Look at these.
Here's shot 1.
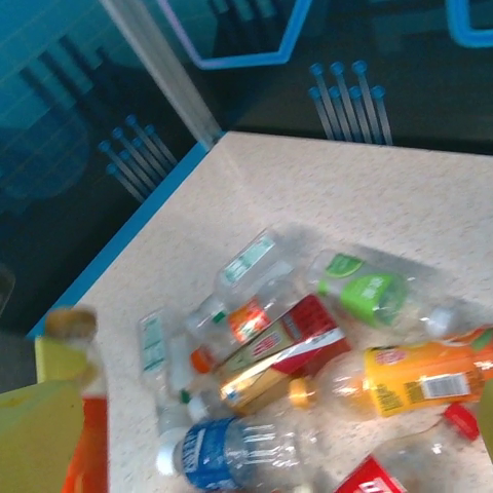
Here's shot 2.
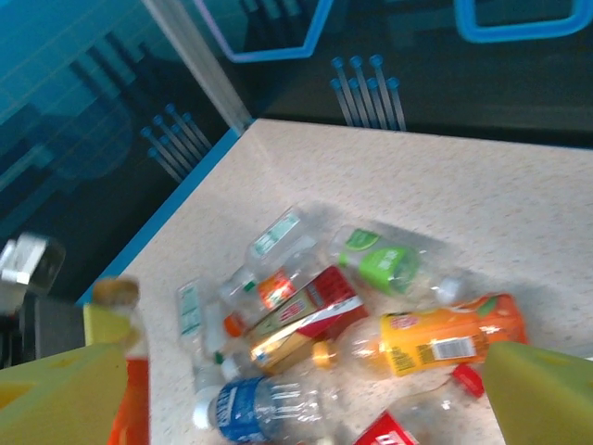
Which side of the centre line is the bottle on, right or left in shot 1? Right.
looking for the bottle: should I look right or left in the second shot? Right.
